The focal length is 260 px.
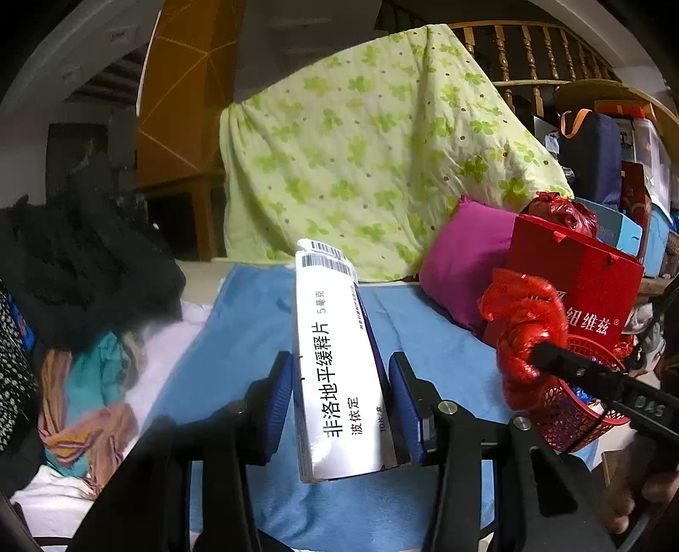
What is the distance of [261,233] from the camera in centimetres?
113.7

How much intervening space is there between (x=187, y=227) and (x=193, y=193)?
0.498ft

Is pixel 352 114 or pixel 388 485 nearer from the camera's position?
pixel 388 485

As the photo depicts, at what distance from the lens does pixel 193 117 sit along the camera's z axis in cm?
78.4

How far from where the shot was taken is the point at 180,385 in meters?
0.445

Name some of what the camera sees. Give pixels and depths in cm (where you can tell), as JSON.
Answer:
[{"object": "white medicine box", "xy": [335, 365], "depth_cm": 10.6}, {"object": "red paper bag", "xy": [582, 280]}, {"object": "green flowered quilt", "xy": [365, 157], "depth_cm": 104.7}, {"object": "magenta pillow", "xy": [463, 259], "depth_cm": 66.3}, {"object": "red mesh basket", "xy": [569, 408]}, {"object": "blue blanket", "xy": [238, 340], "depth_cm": 60.9}]

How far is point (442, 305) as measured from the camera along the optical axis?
0.742 meters

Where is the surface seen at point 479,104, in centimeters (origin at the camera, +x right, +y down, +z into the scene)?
(57.0, -75.9, 73.6)

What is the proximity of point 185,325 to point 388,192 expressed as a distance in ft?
3.174

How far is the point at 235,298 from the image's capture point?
29.63 inches

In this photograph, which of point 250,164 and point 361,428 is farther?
point 250,164

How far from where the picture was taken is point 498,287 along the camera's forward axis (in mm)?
159

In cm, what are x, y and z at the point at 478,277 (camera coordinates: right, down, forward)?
(36.4, -3.6, 61.1)

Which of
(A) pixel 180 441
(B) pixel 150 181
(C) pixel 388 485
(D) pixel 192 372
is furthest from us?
(B) pixel 150 181

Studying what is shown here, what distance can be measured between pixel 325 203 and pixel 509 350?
1.047m

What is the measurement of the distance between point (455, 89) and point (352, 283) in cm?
116.6

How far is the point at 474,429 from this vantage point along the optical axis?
0.211 ft

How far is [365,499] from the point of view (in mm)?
267
